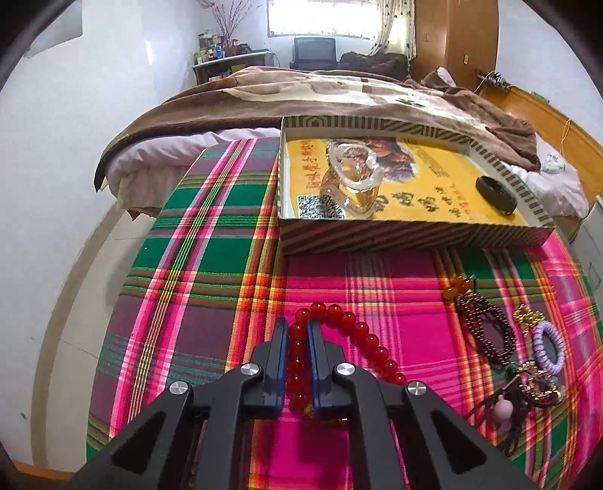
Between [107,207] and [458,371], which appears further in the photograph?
[107,207]

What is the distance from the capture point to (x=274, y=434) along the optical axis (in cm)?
9.6

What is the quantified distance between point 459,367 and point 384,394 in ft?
0.290

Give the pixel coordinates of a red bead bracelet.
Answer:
[354, 332]

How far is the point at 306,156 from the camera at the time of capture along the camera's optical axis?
0.260 m

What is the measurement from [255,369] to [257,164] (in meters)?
0.244

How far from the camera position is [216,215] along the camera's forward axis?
20.1 cm

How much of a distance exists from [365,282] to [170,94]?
210.8 centimetres

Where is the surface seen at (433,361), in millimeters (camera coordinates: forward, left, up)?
(115, -83, -60)

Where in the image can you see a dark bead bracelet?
[486,328]

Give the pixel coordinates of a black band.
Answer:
[496,194]

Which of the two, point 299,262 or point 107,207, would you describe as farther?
point 107,207

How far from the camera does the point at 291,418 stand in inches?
3.99

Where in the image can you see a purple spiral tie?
[548, 345]

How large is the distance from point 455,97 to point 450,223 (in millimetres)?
1652

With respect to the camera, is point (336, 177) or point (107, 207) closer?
point (336, 177)

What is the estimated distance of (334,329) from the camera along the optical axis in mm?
132

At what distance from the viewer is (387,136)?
0.985ft

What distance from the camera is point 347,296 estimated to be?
147 millimetres

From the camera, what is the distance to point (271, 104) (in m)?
0.565

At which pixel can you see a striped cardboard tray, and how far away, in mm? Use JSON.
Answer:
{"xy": [407, 236], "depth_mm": 152}

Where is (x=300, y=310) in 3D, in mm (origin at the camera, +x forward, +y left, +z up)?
(136, -1, -28)
